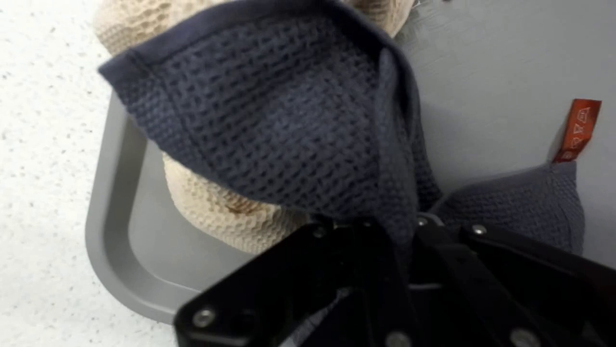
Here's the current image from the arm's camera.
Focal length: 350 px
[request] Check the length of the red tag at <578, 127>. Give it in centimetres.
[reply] 3.9 centimetres or so.
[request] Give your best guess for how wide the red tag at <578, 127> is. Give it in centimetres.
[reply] It measures about 1.6 centimetres.
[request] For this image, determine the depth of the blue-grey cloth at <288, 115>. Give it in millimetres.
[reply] It's 125 millimetres away.
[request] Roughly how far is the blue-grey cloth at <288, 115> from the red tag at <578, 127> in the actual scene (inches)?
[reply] Roughly 7.5 inches.
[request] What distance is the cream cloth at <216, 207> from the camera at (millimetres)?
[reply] Maybe 187 millimetres.
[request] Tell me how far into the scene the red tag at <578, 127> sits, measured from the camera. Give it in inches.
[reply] Depth: 8.4 inches.
